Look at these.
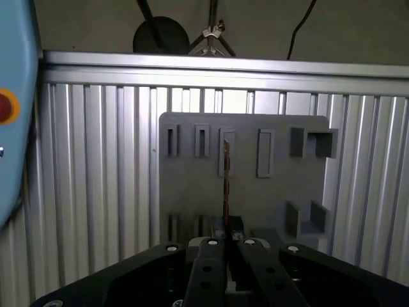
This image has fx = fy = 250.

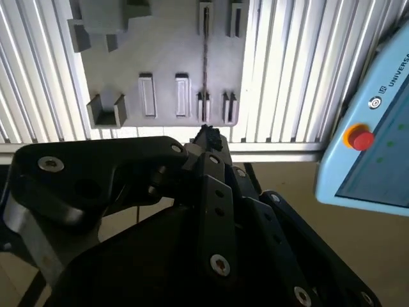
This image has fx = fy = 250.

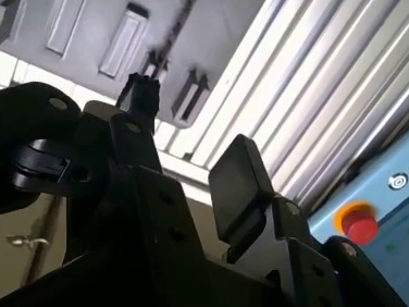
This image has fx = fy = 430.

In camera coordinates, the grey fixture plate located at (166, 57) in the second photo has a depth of 32.0 centimeters.
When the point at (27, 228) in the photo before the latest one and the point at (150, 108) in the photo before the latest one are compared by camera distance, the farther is the point at (150, 108) in the photo before the latest one.
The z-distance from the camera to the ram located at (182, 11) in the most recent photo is 31.5 centimeters.
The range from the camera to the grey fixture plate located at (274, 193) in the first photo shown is 31.5 centimeters.
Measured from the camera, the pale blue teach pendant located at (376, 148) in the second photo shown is 37.0 centimeters away.
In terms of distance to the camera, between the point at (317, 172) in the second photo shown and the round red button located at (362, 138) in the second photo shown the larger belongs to the point at (317, 172) in the second photo shown.
